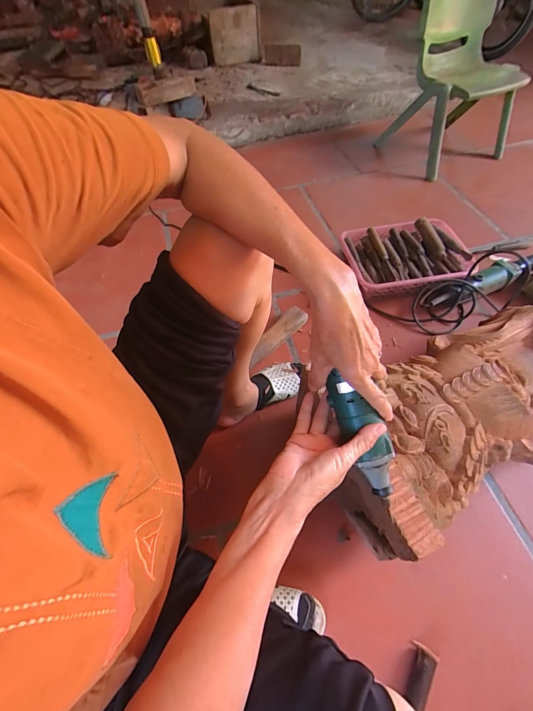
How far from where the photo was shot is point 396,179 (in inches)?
47.09

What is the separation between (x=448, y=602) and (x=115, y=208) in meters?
0.724

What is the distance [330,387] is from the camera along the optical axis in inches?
14.73

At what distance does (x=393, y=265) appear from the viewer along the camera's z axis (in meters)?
0.856

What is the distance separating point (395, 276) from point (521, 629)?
0.726m

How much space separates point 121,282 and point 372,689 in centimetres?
105.2

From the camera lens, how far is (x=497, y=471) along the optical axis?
627 mm

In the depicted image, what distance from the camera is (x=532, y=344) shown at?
2.039ft

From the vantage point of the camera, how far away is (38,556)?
0.205 metres

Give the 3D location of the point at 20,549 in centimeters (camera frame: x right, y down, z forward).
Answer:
(-14.3, 11.2, 19.4)

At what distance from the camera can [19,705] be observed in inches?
6.53

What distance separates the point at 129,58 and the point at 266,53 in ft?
2.665

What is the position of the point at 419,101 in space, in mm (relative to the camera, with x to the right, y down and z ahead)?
(521, -863, 1047)

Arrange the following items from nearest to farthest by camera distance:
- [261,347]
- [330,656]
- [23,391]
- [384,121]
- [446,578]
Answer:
[23,391], [330,656], [446,578], [261,347], [384,121]

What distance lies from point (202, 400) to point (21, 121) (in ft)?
1.042

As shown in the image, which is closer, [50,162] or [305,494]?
[50,162]

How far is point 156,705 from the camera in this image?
0.775ft

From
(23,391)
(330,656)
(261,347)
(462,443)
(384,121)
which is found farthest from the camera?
(384,121)

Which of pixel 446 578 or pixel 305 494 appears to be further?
pixel 446 578

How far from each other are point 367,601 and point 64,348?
59.3 centimetres

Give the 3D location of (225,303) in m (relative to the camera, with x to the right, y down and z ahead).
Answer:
(-0.047, -0.061, 0.366)

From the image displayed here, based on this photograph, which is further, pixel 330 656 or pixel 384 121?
pixel 384 121

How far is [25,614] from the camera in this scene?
7.13 inches
